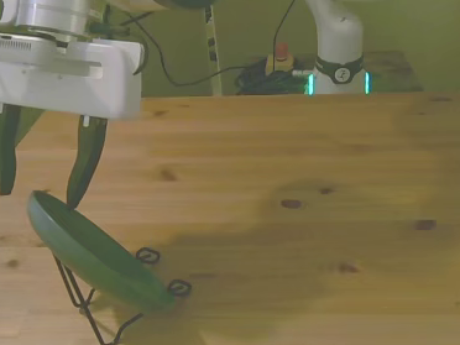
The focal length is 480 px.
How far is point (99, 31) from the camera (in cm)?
49.0
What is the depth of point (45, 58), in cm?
49.5
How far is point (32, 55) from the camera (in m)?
0.499
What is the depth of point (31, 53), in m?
0.500
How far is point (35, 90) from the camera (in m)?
0.495
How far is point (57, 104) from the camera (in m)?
0.488
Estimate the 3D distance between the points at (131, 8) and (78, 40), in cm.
10.3
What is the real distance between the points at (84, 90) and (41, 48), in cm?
6.9
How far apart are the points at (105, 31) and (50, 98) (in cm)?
8.9
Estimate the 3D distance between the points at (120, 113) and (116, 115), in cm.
0.4
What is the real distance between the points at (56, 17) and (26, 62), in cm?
6.8
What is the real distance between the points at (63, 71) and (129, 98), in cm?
7.5
